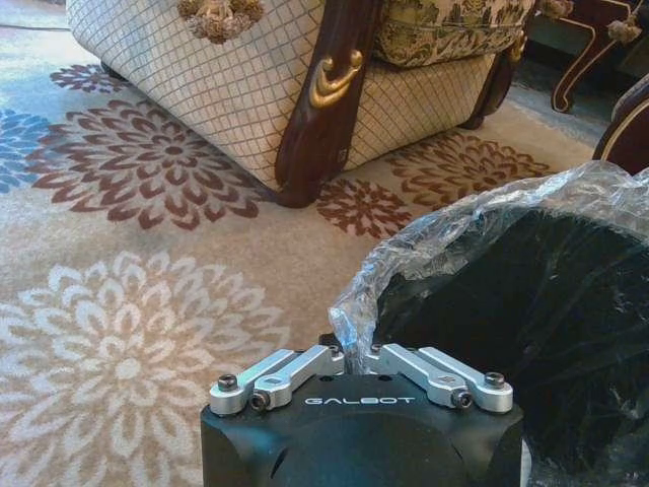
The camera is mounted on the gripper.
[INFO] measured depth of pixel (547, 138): 56.0 in.
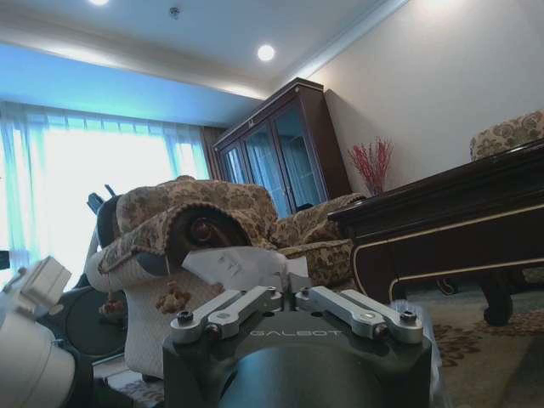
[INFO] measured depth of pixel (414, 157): 111.9 in.
